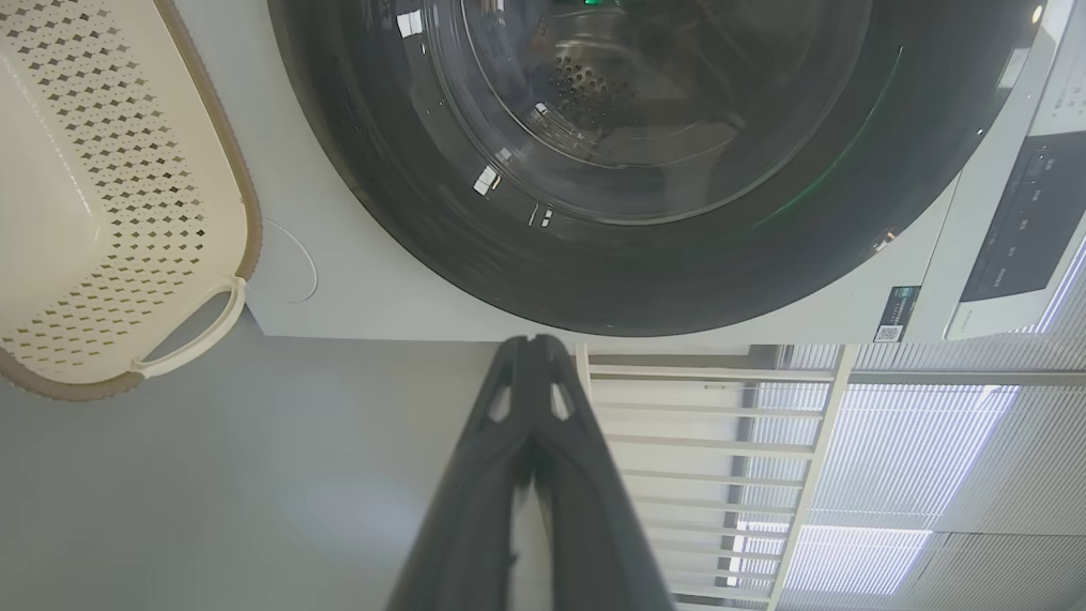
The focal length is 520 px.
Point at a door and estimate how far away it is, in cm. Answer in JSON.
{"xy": [653, 258], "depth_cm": 41.0}
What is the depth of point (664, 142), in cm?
40.8
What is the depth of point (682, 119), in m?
0.399
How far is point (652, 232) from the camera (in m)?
0.407
